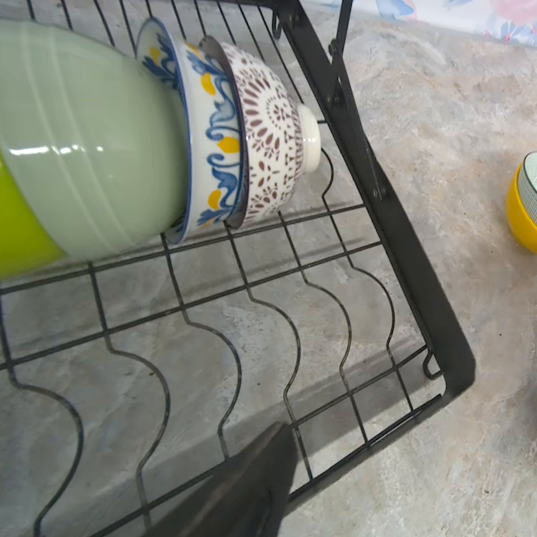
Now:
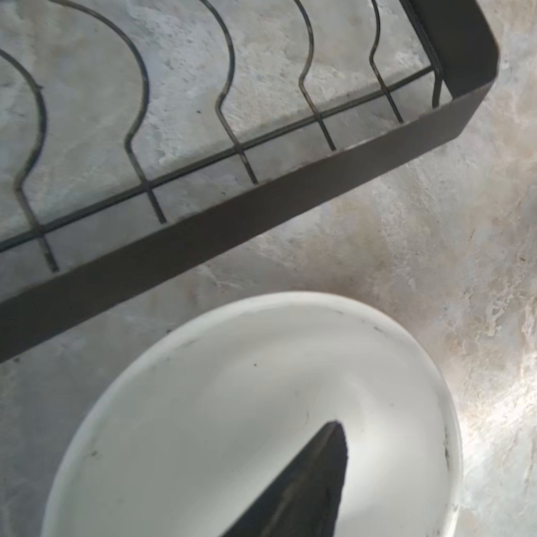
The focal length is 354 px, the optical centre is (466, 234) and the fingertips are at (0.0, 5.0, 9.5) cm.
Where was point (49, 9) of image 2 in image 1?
[171, 315]
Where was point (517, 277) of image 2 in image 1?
[482, 509]
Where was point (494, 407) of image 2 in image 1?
out of view
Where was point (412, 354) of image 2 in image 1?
out of view
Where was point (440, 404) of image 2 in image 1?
out of view
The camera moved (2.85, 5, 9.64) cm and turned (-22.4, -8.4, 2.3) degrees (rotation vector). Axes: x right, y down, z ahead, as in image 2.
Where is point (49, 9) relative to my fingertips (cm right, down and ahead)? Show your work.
Match in image 1: (171, 315)
Lens distortion: small
Without the rotation = (171, 315) rotated by (22.4, 8.4, -2.3) degrees = (254, 183)
Shift in x = 254 − 49 = 205 px
Pixels from centre = 254 − 466 = -212 px
Depth = (focal length × move right − pixels from centre × move ahead) ÷ shift = (354 × 2.85 − (-212) × 9.64) ÷ 205 = (1008.9 − (-2043.68)) ÷ 205 = 3052.58 ÷ 205 = 14.9 cm
Right of the camera ≈ -17.6 cm
Down from the camera ≈ -8.9 cm
Offset = (right, down, depth) − fingertips = (-17.6, -8.9, 14.9) − (0.0, 5.0, 9.5) = (-17.6, -13.9, 5.4) cm
Between the fingers? no
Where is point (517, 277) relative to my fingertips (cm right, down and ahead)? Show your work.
Match in image 1: (482, 509)
Lens distortion: small, but non-square pixels can throw off triangulation
Estimated depth ≈ 20.1 cm
Right of the camera = (x − centre x) × depth ÷ focal length = (517 − 466) × 20.1 ÷ 354 = 2.9 cm
Down from the camera = (y − centre y) × depth ÷ focal length = (277 − 234) × 20.1 ÷ 354 = 2.4 cm
Offset = (right, down, depth) − fingertips = (2.9, 2.4, 20.1) − (0.0, 5.0, 9.5) = (2.9, -2.6, 10.6) cm
Between the fingers? no
